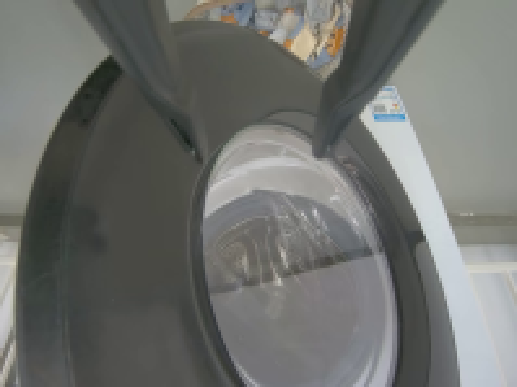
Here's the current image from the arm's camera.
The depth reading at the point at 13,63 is 58.0 cm.
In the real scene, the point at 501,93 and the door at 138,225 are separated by 87.7 cm, point to point.
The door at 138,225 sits 12.0 cm from the camera.
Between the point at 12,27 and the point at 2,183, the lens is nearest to the point at 12,27.
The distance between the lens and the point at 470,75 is 60.6 cm.
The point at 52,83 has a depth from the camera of 62.6 cm.
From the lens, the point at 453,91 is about 64.6 cm away.
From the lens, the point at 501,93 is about 64.4 cm away.
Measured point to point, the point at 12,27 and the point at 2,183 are 78.4 cm apart.
